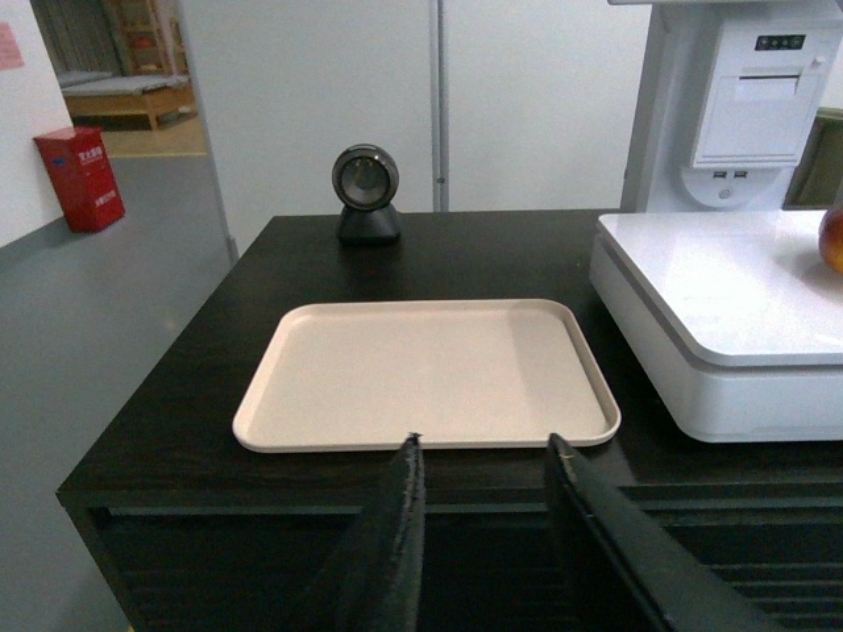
Along where the gripper points, the separation between its tips and the beige tray is 31.9 centimetres.
